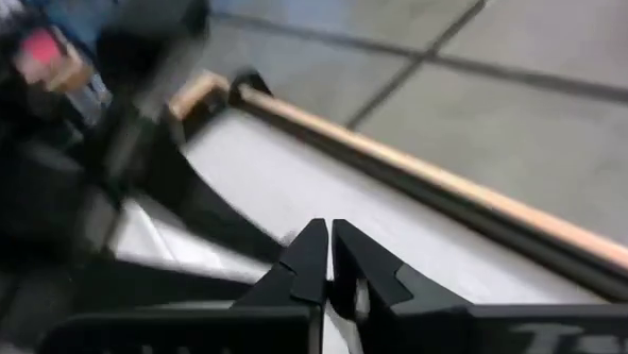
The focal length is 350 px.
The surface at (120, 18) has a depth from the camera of 12 cm.
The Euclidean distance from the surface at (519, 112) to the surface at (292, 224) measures 134 cm.
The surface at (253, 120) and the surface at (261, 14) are 304 cm apart.
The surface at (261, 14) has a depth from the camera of 320 cm.
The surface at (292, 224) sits 37 cm from the camera.
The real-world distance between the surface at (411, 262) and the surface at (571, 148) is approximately 121 cm.
